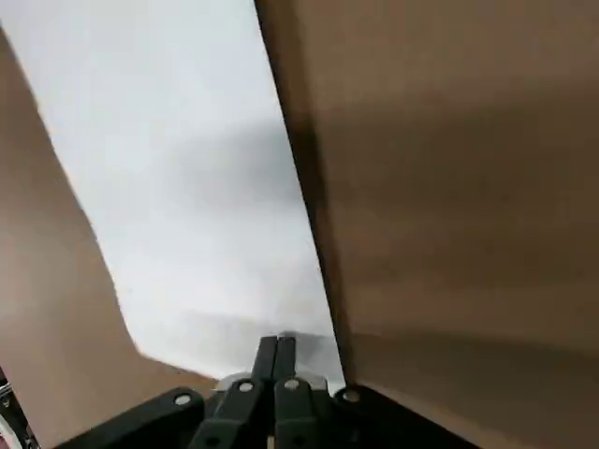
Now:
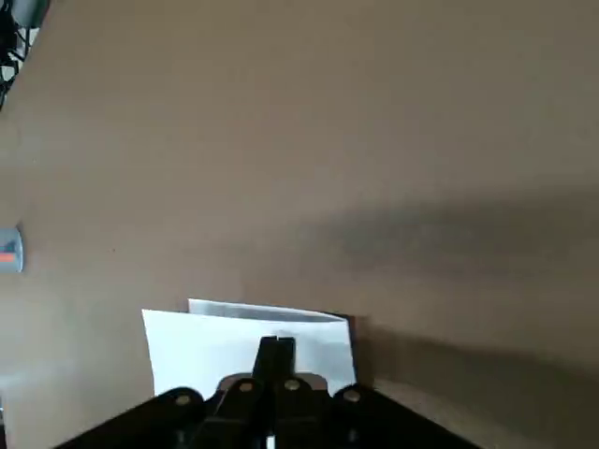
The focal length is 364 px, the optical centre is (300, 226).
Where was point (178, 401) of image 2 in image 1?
on the gripper
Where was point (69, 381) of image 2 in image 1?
[2, 229]
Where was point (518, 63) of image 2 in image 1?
out of view
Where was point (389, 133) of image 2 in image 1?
out of view
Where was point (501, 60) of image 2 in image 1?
out of view
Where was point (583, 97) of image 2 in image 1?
out of view
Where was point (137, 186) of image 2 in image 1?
out of view
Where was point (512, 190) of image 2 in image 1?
out of view
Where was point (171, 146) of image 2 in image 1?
out of view
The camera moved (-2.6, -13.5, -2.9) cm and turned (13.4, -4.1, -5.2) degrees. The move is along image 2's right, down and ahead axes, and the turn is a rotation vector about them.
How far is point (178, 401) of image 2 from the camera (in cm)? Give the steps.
Match in image 1: it moves with the camera, so can't triangulate
Depth by eye ≈ 10.1 cm
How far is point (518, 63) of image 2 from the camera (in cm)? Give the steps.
Match in image 1: out of view, so can't triangulate
Depth by eye ≈ 11.6 cm
